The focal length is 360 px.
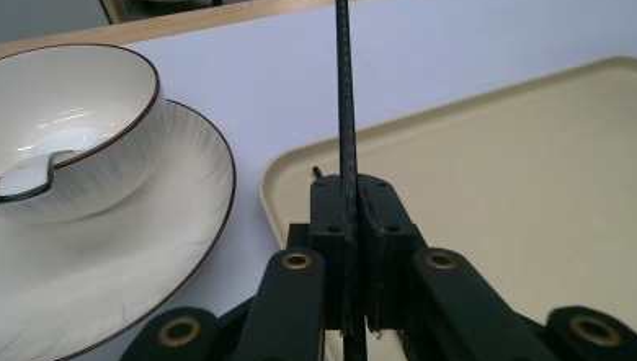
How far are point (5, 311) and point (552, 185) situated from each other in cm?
33.0

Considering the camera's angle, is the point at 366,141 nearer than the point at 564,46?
Yes

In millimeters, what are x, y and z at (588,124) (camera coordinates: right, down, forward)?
(214, -44, 283)

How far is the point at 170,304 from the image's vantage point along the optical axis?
0.185m

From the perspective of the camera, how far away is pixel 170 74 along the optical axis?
1.048 ft

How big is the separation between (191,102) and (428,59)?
223mm

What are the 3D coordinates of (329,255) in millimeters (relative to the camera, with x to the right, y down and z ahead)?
(2, 16, 77)

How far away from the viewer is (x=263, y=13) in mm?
433

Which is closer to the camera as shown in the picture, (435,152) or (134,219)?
(134,219)

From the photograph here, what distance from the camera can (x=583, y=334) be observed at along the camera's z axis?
56 millimetres

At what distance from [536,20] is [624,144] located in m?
0.201

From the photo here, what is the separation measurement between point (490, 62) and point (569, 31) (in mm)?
123

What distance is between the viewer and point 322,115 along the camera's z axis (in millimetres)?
287

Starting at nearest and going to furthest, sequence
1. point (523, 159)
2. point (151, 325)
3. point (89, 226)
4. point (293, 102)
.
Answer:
1. point (151, 325)
2. point (89, 226)
3. point (523, 159)
4. point (293, 102)

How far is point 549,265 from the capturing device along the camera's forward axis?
0.670 ft

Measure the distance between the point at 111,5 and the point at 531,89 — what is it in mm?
1334

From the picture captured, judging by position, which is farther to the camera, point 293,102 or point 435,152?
point 293,102

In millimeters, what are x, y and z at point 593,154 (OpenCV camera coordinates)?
(202, -19, 262)

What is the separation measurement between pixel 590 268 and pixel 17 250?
327 mm

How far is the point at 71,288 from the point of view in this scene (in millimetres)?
183

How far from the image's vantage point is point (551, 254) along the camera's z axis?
0.209 m

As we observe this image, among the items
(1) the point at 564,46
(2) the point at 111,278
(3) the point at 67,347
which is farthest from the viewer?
(1) the point at 564,46

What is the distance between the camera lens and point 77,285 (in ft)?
0.603
